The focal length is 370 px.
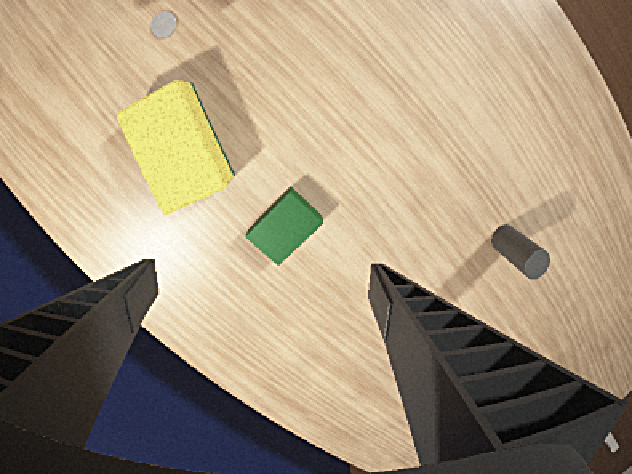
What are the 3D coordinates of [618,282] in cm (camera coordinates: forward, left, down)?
(36.4, -38.7, 7.5)

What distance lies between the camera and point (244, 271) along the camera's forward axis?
32.9 centimetres

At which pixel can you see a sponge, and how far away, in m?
[176, 146], 0.246 m

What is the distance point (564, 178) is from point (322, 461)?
0.833 m

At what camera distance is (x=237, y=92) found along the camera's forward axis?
10.64 inches

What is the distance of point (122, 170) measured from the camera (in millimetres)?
290

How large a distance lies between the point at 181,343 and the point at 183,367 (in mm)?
414

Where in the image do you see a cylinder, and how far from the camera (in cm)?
(520, 252), 27.8 cm

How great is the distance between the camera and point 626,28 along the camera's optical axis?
883 millimetres

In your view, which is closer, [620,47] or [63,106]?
[63,106]

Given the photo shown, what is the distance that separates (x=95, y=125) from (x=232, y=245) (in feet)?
0.541

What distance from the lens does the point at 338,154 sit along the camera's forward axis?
0.292 metres

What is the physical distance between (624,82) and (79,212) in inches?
64.53

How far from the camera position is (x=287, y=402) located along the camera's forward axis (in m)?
0.394

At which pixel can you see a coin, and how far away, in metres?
[164,24], 0.244 metres

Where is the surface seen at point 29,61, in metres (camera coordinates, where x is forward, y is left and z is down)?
(0.245, 0.273, -0.155)

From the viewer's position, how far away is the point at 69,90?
0.260 meters

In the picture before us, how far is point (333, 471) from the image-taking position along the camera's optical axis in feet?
2.678

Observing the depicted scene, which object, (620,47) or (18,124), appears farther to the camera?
(620,47)

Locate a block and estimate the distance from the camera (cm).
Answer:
[284,226], 29.3 cm
